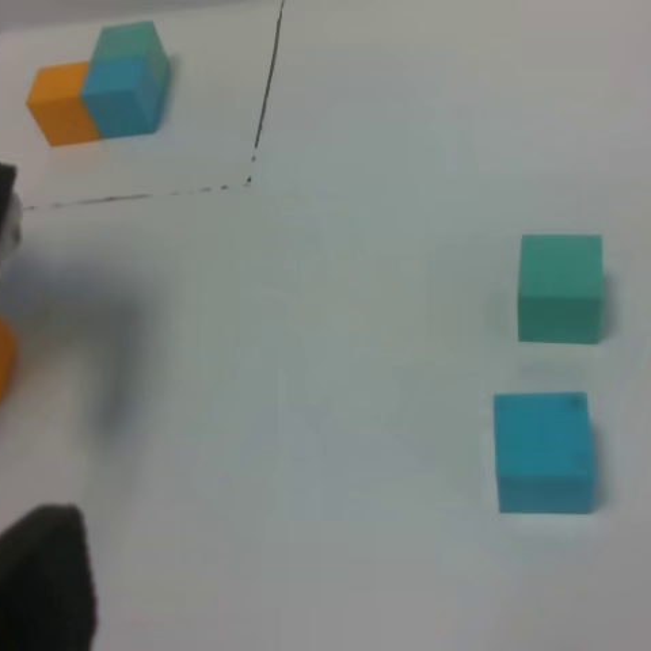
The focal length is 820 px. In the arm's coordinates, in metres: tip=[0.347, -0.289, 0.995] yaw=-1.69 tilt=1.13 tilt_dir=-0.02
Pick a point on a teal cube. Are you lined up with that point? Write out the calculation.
Teal cube: at (560, 288)
Spot straight below the gripper: below the image
Error right in the image ≈ 0.071 m
Error up in the image ≈ 0.217 m
Image right, in the arm's axes = (cos(yaw), sin(yaw)) = (cos(-1.69), sin(-1.69)) = (-0.119, -0.993)
Image up, in the arm's axes = (-sin(yaw), cos(yaw)) = (0.993, -0.119)
Move = error right × image right + error up × image up = 0.071 × (-0.119, -0.993) + 0.217 × (0.993, -0.119) = (0.207, -0.096) m
New position = tip + move = (0.347, -0.289) + (0.207, -0.096) = (0.554, -0.385) m
Length of the move = √(0.207² + (-0.096)²) = 0.228 m
Lined up (within 0.02 m)? 0.228 ≥ 0.02, so no
